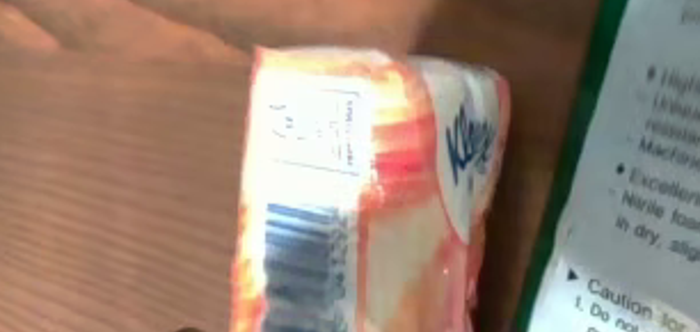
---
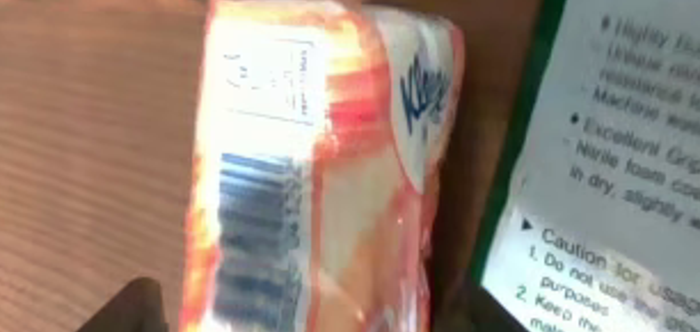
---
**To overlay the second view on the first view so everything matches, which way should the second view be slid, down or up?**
down

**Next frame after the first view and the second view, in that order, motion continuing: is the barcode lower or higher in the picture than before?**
higher

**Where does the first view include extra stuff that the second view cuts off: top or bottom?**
top

